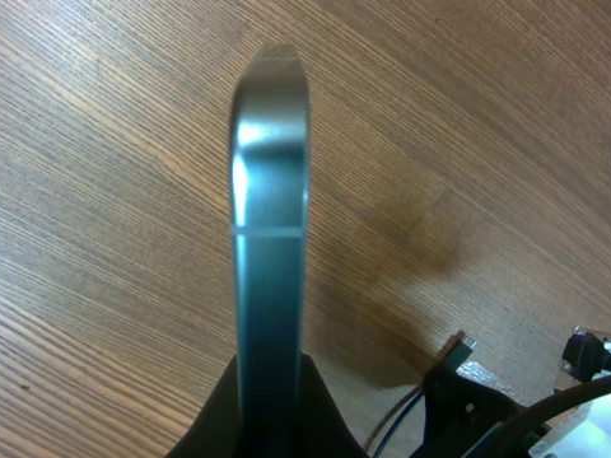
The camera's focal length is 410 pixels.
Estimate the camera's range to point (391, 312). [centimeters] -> Roughly 30.0 cm.
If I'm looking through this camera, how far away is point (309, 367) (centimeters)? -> I'd estimate 8.4 cm.
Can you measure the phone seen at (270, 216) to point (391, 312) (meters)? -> 0.263 m or so.
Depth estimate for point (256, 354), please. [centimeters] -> The camera is 6.0 cm from point (256, 354).
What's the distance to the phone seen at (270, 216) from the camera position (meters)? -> 0.053 m.
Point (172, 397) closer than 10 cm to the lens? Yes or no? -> no
